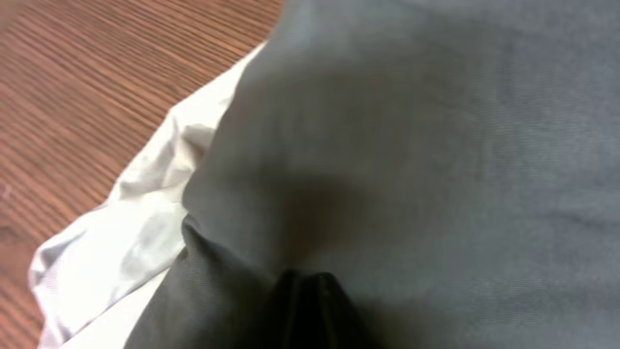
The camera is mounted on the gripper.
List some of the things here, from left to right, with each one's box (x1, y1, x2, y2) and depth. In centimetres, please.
1. white cloth: [29, 47, 261, 349], 11.7 cm
2. gray cloth: [127, 0, 620, 349], 12.8 cm

